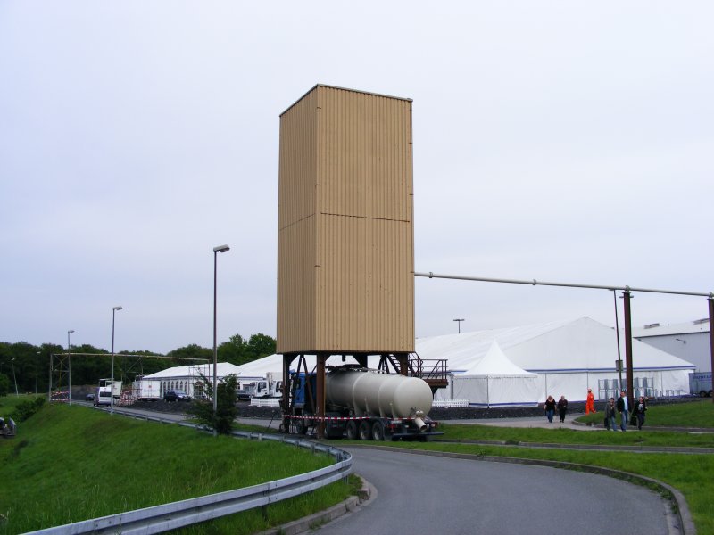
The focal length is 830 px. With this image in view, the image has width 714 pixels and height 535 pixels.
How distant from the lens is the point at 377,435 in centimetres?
3491

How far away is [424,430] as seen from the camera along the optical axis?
34.0 meters

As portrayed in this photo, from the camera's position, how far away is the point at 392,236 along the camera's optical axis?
3894cm

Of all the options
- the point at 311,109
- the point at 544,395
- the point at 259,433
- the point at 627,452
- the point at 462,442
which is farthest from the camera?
the point at 544,395

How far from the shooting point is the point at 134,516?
9289 mm

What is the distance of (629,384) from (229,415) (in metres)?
17.4

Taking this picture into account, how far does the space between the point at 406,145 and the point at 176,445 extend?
689 inches

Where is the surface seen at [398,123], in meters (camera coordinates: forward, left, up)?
(39.84, -1.99, 6.91)

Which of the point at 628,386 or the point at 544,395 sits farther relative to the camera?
the point at 544,395

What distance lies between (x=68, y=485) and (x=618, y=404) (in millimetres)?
22939

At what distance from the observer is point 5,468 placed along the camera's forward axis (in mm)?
46125

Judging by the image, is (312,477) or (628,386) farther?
(628,386)

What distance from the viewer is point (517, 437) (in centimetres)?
3119

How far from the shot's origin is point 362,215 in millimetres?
38250

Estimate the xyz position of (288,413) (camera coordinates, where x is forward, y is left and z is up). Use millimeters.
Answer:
(42000, 3451, -7376)

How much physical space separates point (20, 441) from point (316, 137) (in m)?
34.0

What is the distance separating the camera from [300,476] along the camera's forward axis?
13.1m

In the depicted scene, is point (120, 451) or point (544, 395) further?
point (544, 395)

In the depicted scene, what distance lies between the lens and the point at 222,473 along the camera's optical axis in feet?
79.5

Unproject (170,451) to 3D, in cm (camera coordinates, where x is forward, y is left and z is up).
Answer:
(3191, 715, -708)

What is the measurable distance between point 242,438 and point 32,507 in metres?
11.4

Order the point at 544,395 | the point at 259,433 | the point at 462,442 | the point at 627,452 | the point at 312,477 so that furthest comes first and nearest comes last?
the point at 544,395
the point at 462,442
the point at 259,433
the point at 627,452
the point at 312,477

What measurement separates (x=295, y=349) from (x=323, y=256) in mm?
4894
